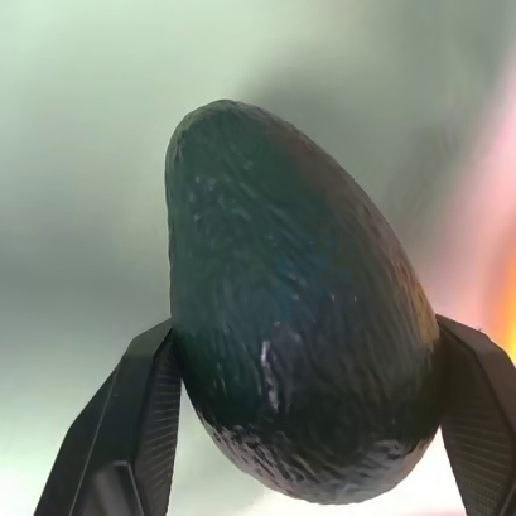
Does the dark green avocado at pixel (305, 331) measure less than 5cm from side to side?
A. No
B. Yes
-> A. No
